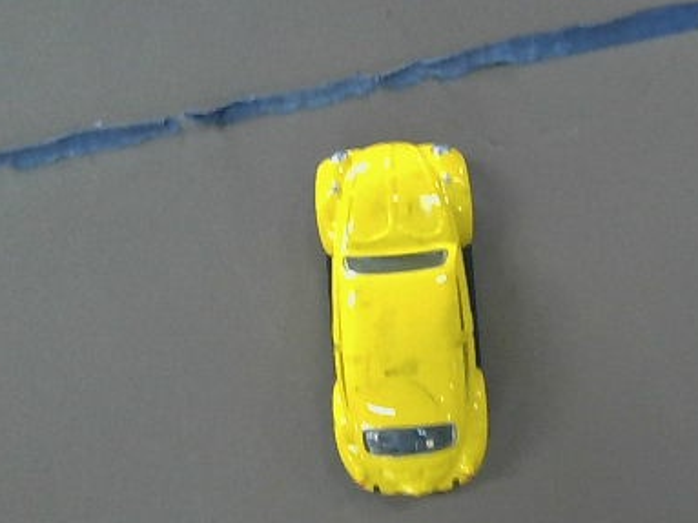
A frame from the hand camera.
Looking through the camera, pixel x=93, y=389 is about 28.5 cm away.
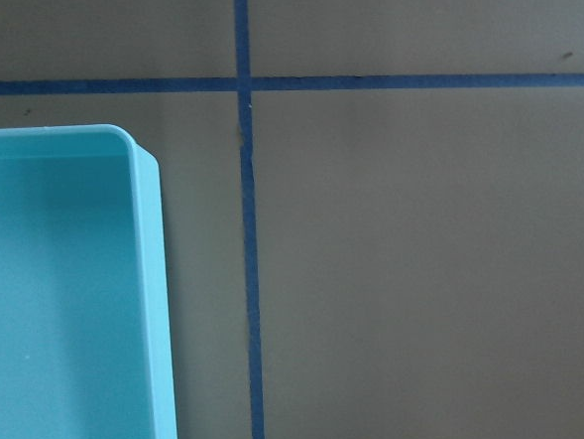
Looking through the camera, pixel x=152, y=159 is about 31.8 cm away.
